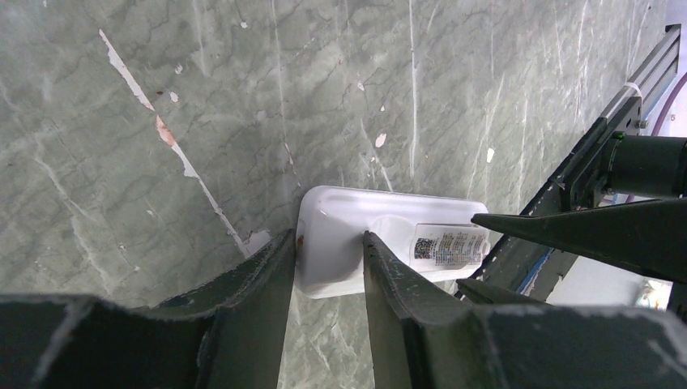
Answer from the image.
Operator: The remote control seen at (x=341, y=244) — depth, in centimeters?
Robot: 15.1
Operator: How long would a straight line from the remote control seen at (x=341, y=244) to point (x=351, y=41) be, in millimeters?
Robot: 89
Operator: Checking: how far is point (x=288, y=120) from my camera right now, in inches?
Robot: 5.6
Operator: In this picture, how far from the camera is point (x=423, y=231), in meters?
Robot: 0.174
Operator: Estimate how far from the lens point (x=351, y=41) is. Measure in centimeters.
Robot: 15.4
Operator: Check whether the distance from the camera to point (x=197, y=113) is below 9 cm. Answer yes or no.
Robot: no
